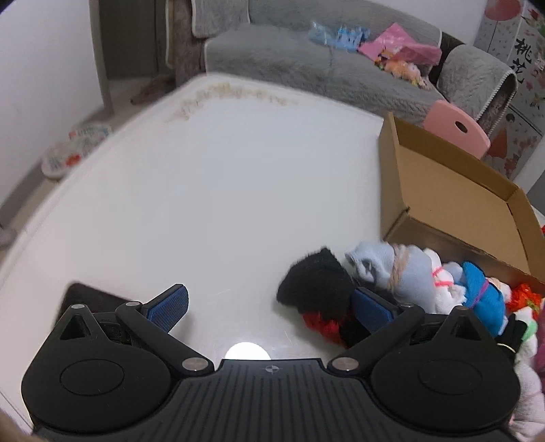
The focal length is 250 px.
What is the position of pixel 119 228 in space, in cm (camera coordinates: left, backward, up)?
(14.9, -21.7, 0.1)

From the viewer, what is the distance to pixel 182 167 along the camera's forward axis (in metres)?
0.28

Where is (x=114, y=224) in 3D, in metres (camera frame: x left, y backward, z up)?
(0.157, -0.219, 0.006)

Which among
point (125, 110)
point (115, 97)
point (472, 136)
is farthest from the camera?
point (115, 97)

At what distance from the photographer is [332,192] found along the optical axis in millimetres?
280

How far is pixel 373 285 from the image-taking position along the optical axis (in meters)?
0.19

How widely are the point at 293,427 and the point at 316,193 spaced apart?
254 millimetres

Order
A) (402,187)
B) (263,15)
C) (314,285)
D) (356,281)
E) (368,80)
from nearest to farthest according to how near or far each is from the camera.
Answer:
(314,285) < (356,281) < (402,187) < (368,80) < (263,15)

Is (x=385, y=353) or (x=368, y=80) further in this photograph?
(x=368, y=80)

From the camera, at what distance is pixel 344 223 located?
0.837 ft

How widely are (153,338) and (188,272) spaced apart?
13.5 cm

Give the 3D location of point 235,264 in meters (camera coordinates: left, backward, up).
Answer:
(0.030, -0.213, -0.029)

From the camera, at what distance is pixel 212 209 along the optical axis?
0.803 feet

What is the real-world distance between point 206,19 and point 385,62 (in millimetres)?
859

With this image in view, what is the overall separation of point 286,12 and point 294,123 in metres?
1.32

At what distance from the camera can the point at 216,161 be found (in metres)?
0.29

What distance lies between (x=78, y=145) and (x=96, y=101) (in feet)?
1.88

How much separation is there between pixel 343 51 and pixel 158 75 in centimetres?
139.9

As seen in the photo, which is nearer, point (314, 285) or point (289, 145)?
point (314, 285)

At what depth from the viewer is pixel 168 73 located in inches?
62.00

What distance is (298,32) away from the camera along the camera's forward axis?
3.647 ft

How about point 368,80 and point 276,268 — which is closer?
point 276,268

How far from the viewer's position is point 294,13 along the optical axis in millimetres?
1069
